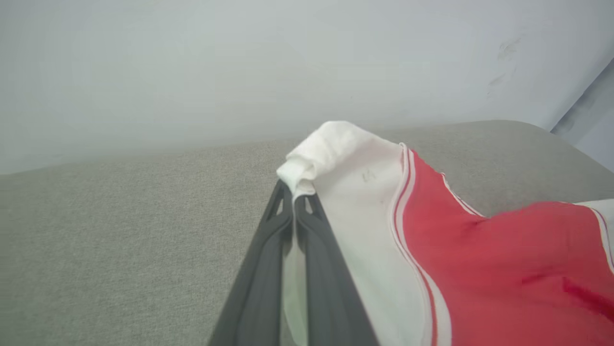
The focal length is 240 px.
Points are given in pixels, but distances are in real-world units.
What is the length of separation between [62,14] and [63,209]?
29.9 centimetres

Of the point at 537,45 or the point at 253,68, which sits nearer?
the point at 253,68

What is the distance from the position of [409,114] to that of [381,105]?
103 mm

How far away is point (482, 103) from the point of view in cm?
68.7

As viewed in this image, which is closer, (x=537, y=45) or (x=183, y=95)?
(x=183, y=95)

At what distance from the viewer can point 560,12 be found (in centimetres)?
55.0

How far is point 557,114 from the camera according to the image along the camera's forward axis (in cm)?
82.5

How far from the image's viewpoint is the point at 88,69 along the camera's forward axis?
1.272 feet

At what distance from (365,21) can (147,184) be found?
47.0 centimetres

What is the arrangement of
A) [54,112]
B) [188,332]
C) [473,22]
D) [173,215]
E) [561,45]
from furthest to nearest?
[561,45] → [473,22] → [54,112] → [173,215] → [188,332]

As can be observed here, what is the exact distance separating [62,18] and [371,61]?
545 mm

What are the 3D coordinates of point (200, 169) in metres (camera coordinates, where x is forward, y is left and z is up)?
(0.327, 0.147, -0.007)

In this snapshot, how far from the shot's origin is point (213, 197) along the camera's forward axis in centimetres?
28.5

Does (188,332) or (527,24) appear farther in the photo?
(527,24)

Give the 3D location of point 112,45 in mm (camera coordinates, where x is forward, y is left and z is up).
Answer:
(374, 319, 195)

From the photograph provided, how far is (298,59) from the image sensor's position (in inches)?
18.44

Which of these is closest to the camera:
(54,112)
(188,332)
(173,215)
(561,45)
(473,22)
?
(188,332)

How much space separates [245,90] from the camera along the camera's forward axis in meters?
0.481

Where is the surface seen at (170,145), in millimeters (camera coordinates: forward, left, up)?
(516, 299, 41)

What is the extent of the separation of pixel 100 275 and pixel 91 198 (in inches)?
4.68

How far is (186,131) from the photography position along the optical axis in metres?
0.505

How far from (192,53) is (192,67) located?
0.025 meters

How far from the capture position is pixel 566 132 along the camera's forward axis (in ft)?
2.885
